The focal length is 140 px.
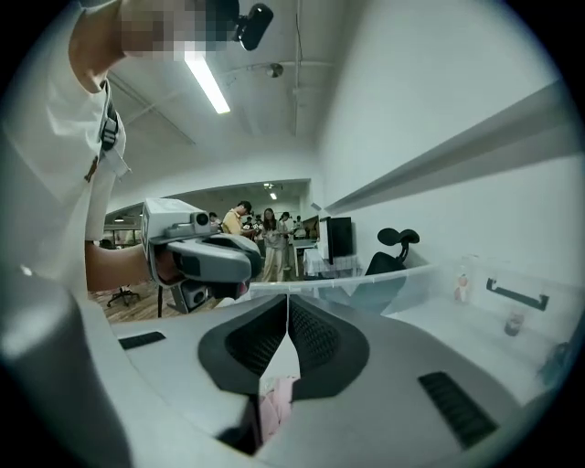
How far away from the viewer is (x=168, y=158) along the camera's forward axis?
2.705 meters

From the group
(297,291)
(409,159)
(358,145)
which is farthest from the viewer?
(358,145)

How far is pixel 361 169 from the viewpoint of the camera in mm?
1098

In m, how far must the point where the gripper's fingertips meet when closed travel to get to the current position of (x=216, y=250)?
0.067

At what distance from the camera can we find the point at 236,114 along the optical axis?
2.049m

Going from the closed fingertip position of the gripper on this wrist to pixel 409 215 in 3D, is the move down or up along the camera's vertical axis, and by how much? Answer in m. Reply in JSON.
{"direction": "up", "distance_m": 0.159}

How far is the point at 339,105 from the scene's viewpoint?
1.218 m

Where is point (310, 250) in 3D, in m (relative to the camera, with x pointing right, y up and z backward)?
(0.351, -0.336, -2.271)

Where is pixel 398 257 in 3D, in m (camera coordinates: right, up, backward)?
(0.662, -0.160, -0.700)

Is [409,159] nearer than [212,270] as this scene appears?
No

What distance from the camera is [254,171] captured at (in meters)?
2.704

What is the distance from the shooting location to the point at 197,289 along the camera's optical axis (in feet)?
0.484

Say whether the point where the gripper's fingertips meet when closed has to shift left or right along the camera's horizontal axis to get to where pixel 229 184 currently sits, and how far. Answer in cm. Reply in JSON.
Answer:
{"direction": "left", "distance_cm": 126.4}

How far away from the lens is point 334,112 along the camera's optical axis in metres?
1.407

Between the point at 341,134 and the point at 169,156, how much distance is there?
13.379 ft

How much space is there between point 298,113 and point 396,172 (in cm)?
209.0

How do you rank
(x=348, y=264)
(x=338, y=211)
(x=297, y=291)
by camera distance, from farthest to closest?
(x=338, y=211) → (x=348, y=264) → (x=297, y=291)

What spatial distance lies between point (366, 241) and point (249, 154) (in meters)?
2.761

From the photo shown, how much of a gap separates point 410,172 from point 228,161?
3.130 m

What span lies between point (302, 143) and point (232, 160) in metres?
1.532

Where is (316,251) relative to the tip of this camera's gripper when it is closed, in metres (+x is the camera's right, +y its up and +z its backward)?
(0.430, -0.272, -1.985)

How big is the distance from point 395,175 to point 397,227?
39.0 centimetres

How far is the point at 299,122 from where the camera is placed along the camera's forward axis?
219.5cm

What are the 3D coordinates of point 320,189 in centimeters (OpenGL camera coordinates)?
(61.5, 81.3, -263.5)

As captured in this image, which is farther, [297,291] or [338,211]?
[338,211]

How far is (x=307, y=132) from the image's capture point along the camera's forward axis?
2.514 m

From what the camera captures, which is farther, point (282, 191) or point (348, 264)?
point (282, 191)
